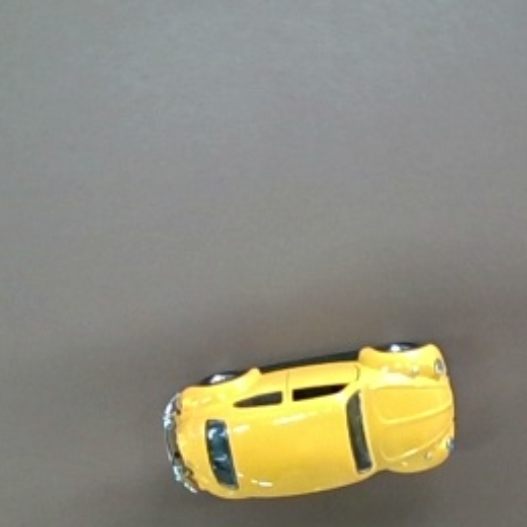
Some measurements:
Input: Tell me how wide the car at [325, 422] is. (in m) Answer in JSON.
Output: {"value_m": 0.048}
Input: Can u tell how long the car at [325, 422] is
(in m) Answer in JSON.
Output: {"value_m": 0.110}
Input: What's the depth of the car at [325, 422] in this frame? (in m) Answer in JSON.
Output: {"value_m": 0.275}
